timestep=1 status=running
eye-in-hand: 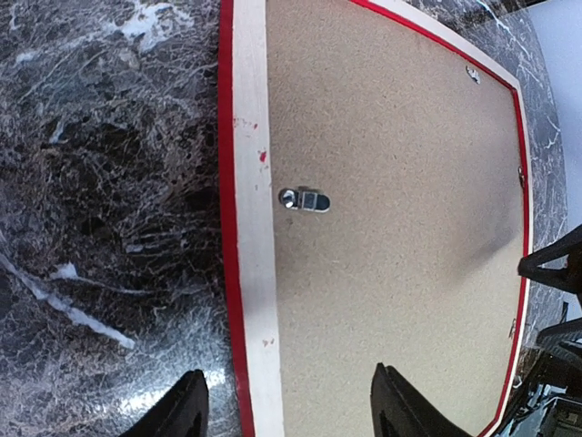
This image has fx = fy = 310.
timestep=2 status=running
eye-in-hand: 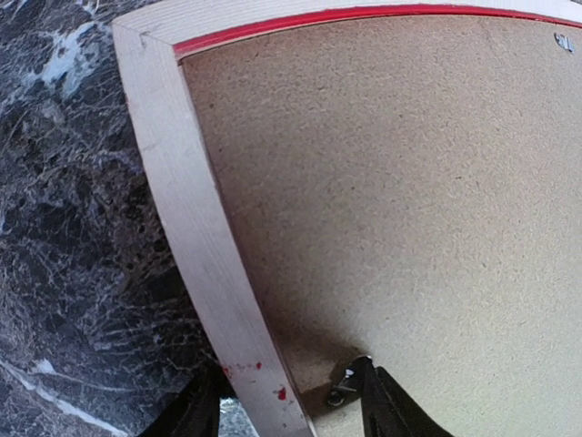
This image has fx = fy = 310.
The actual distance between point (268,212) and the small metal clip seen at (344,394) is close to 69 mm.
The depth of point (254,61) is 82 mm.
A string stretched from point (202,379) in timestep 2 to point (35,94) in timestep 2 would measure 111 mm.
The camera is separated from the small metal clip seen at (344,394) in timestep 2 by 96 mm.
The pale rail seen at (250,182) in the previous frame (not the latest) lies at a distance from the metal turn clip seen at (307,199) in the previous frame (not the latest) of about 31 mm.
